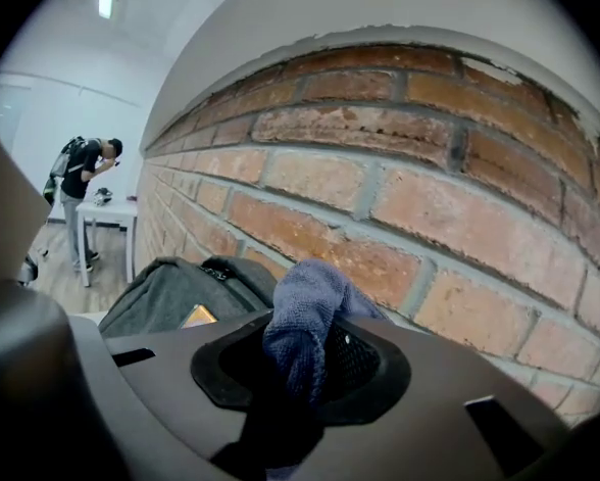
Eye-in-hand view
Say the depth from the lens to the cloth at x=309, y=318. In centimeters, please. 8 cm
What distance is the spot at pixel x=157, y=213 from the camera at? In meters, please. 0.47 m
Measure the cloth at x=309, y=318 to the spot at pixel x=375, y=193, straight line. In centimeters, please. 10 cm
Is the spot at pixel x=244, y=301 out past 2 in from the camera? yep
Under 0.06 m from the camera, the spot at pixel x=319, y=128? nope
